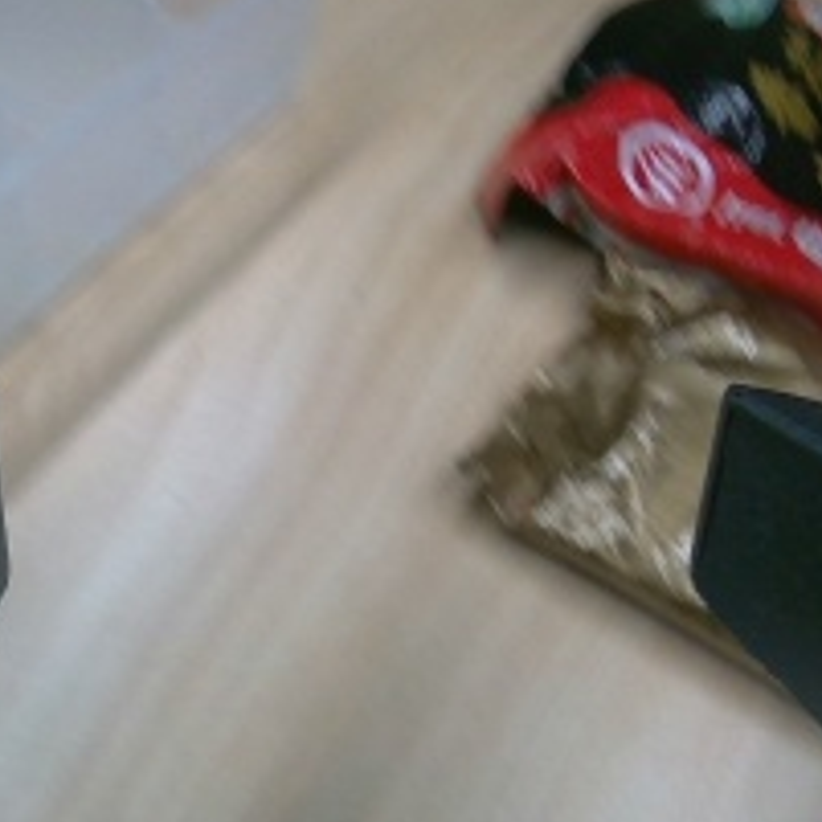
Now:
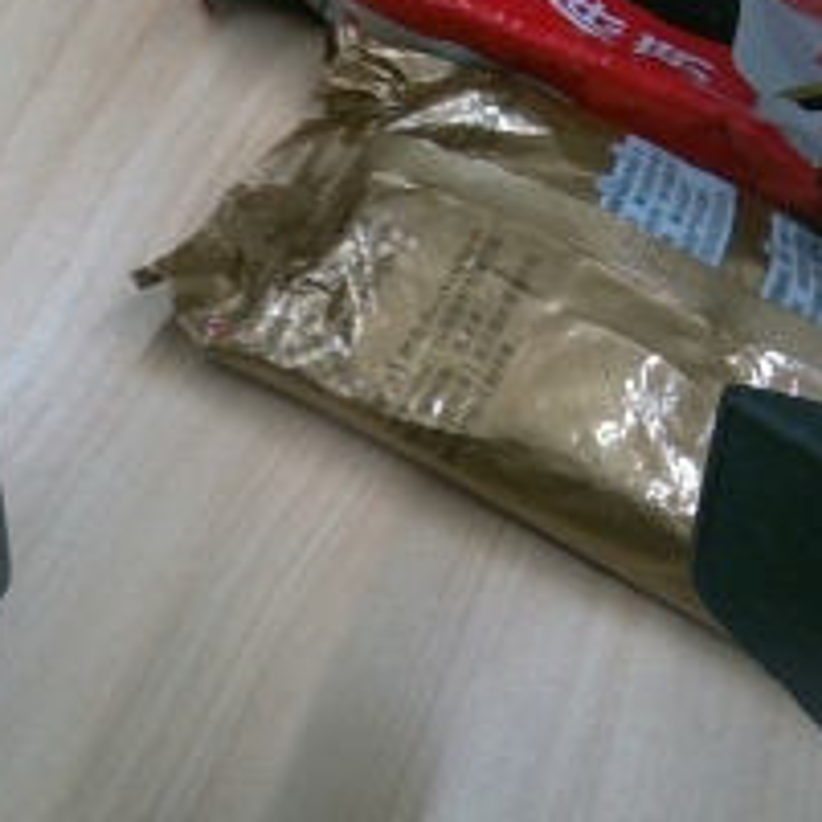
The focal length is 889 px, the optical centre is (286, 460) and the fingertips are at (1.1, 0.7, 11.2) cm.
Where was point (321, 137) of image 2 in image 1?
[595, 349]
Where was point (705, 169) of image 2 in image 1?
out of view
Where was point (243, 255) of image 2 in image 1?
[535, 446]
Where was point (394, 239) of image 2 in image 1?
[666, 442]
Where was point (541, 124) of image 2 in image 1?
[792, 353]
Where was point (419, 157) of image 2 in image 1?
[685, 374]
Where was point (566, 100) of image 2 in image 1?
[812, 328]
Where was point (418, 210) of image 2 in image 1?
[686, 419]
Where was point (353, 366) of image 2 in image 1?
[636, 550]
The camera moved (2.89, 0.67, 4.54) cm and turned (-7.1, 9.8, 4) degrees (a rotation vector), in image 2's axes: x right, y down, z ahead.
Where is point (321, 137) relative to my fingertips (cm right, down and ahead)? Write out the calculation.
Match in image 1: (595, 349)
Lens distortion: small
With the camera's turn undone = (595, 349) rotated by (7.1, -9.8, -4) degrees = (426, 226)
Shift in x = 426 − 321 = 105 px
Pixels from centre = 426 − 286 = 140 px
Depth = (focal length × move right − pixels from centre × move ahead) / shift = (889 × 2.89 − 140 × 4.54) / 105 = (2569.21 − 635.6) / 105 = 1933.61 / 105 = 18.4 cm
Right of the camera = (x − centre x) × depth / focal length = (321 − 286) × 18.4 / 889 = 0.7 cm
Down from the camera = (y − centre y) × depth / focal length = (137 − 460) × 18.4 / 889 = -6.7 cm
From the fingertips = (right, down, depth) − fingertips = (0.7, -6.7, 18.4) − (1.1, 0.7, 11.2) = (-0.4, -7.4, 7.2) cm
Between the fingers? no
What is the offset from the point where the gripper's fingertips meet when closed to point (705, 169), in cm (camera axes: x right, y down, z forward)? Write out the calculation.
Match in image 1: out of view, so can't triangulate
Depth by eye ≈ 17.7 cm
Right of the camera = (x − centre x) × depth / focal length = (705 − 286) × 17.7 / 889 = 8.3 cm
Down from the camera = (y − centre y) × depth / focal length = (169 − 460) × 17.7 / 889 = -5.8 cm
From the fingertips = (right, down, depth) − fingertips = (8.3, -5.8, 17.7) − (1.1, 0.7, 11.2) = (7.2, -6.5, 6.5) cm
Between the fingers? no
